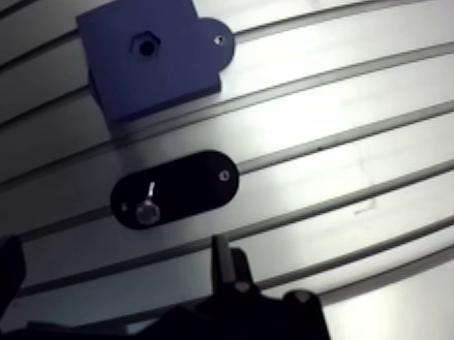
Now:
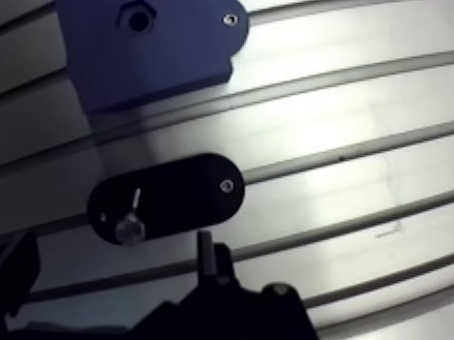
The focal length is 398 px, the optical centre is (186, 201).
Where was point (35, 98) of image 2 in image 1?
[62, 112]
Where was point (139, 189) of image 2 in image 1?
[153, 182]
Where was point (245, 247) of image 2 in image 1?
[244, 226]
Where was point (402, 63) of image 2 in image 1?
[368, 64]
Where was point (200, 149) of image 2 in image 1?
[201, 147]
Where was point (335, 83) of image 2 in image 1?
[311, 86]
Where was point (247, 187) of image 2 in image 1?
[241, 176]
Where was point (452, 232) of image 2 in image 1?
[424, 206]
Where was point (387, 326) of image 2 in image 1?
[372, 291]
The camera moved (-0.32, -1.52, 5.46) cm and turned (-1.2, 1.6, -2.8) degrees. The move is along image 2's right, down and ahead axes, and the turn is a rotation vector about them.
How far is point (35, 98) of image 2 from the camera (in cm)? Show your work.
Same point in image 1: (62, 112)
Lens distortion: too large to triangulate
Depth ≈ 25.3 cm
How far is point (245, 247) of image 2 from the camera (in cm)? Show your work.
Same point in image 1: (244, 226)
Lens distortion: small
Corrected for the turn = (244, 226) rotated by (1.2, -1.6, 2.8) degrees = (232, 220)
Disparity in y = 220 - 247 = -27 px
Pixels from centre = 220 - 201 = 19 px
Depth = (focal length · move down - pixels from centre · move ahead) / disparity = (398 · (-1.52) - 19 · 5.46) / (-27) = (-604.96 - 103.74) / (-27) = -708.7 / (-27) = 26.2 cm
